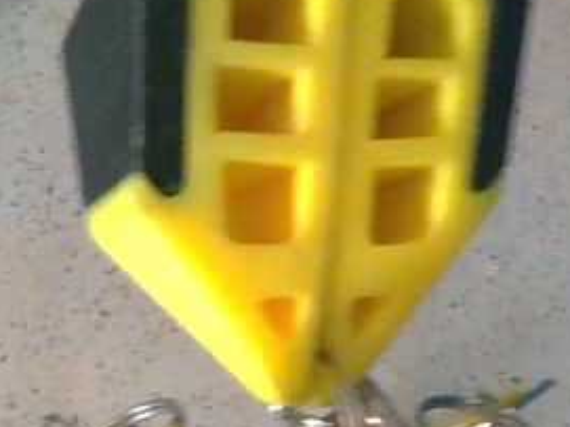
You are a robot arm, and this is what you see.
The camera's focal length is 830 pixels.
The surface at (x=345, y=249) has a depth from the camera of 4in.
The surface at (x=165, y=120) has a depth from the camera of 4in.
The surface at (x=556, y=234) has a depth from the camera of 17in.
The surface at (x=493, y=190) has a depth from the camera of 4in.
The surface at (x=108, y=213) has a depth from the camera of 4in.
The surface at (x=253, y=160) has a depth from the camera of 4in.
